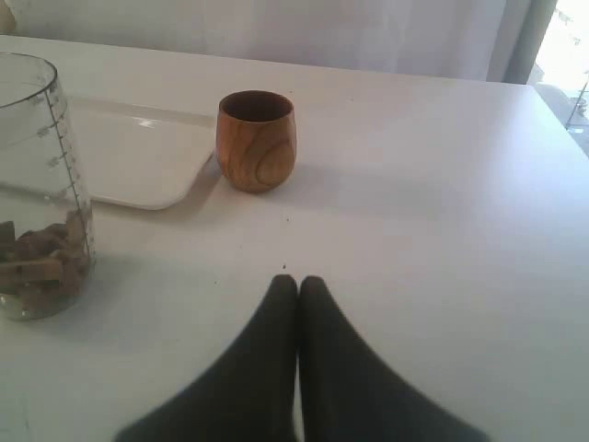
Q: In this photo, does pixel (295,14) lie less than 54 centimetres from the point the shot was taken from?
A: No.
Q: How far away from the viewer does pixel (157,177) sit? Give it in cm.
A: 43.6
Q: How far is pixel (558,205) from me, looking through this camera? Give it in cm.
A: 43.2
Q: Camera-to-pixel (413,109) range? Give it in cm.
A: 60.4
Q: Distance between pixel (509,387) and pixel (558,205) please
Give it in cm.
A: 22.6
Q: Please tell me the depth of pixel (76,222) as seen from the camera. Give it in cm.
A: 28.8
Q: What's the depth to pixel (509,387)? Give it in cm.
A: 27.3
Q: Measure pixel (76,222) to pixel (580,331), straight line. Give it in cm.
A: 33.9
